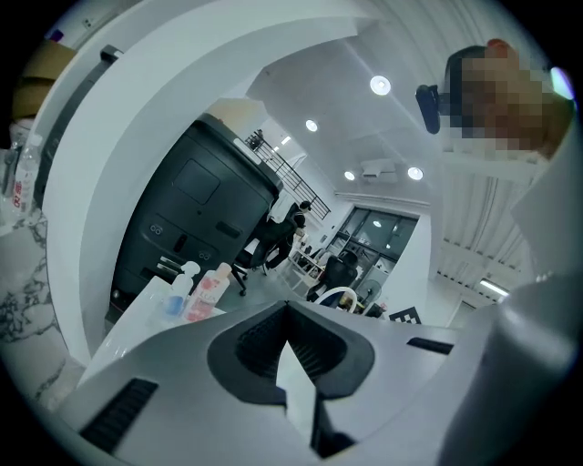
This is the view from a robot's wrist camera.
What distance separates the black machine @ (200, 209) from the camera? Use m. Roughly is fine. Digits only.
0.5
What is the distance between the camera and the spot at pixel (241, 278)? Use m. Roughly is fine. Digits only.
1.7
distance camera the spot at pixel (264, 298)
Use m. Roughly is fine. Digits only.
1.7
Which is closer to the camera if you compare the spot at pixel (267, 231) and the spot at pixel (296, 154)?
spot at pixel (267, 231)
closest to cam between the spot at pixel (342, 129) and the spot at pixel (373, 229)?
spot at pixel (342, 129)
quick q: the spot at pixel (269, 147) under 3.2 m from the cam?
no
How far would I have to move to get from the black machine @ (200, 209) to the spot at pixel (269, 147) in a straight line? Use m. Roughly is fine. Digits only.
5.7
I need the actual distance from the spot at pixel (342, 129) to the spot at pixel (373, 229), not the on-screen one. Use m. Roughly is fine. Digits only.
4.1
